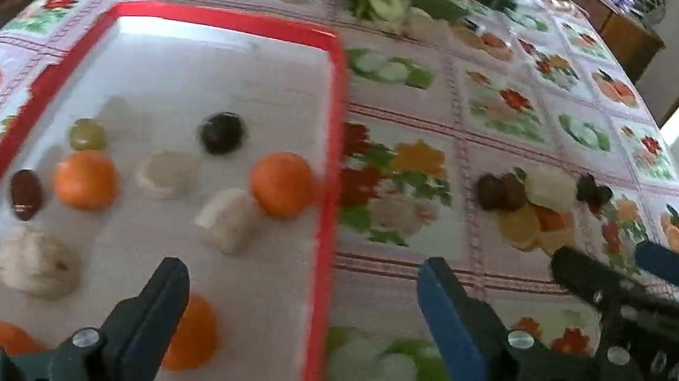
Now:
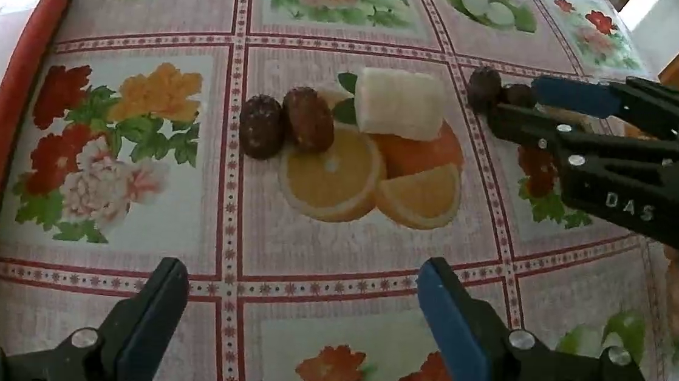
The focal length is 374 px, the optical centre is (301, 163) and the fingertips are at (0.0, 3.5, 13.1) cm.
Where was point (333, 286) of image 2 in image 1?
[526, 284]
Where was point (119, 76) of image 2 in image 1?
[390, 140]
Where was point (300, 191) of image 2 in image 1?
[506, 231]
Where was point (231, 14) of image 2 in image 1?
[450, 114]
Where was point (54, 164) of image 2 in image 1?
[357, 189]
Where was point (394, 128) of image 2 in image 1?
[551, 203]
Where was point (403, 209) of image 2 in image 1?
[550, 249]
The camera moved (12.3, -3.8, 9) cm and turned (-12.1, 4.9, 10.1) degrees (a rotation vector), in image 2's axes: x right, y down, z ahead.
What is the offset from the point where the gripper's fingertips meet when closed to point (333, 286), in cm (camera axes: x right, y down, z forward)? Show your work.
In image 1: (526, 284)
Lens distortion: too large to triangulate
Depth ≈ 13.5 cm
Right of the camera ≈ 1.2 cm
Down from the camera ≈ 4.6 cm
From the fingertips = (right, down, depth) - fingertips = (1.2, 4.6, 13.5) - (0.0, 3.5, 13.1) = (1.2, 1.1, 0.4) cm
If I closed now, would that point be between the fingertips? maybe
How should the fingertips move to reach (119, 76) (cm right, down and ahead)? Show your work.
In image 1: (390, 140)
Lens distortion: too large to triangulate
Depth ≈ 16.5 cm
Right of the camera ≈ -8.9 cm
Down from the camera ≈ -4.3 cm
From the fingertips = (right, down, depth) - fingertips = (-8.9, -4.3, 16.5) - (0.0, 3.5, 13.1) = (-8.9, -7.8, 3.4) cm
If I closed now, would that point be between the fingertips? no
